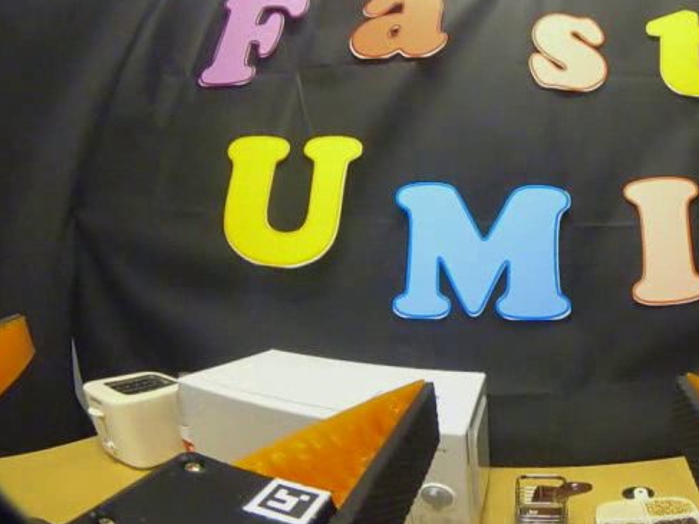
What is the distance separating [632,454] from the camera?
723 mm

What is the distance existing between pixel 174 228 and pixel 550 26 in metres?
1.042

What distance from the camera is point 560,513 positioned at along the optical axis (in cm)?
50.5

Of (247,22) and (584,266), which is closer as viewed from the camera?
(584,266)

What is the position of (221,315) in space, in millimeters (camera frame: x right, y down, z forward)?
(-300, 139, 1029)

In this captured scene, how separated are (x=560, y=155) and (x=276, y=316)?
0.709m

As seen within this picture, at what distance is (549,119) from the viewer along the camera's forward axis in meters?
0.841

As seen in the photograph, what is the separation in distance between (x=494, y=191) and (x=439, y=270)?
20.9cm

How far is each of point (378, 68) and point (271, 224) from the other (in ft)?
1.488

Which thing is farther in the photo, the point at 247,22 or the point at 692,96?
the point at 247,22

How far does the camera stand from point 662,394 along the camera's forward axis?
0.719 metres

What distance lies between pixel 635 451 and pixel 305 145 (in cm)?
99.4

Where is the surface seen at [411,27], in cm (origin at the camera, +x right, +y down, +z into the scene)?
(10.2, -60.8, 94.8)

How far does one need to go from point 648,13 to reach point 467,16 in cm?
45.8

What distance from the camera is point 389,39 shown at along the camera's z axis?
959 millimetres

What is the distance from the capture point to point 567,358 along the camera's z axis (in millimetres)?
799

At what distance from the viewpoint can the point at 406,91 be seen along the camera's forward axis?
93.8 cm

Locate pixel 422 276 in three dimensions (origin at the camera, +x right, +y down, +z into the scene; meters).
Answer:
(0.143, 0.032, 0.901)

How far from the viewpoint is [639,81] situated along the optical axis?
2.558 ft

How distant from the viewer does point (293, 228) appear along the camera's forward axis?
3.234 ft
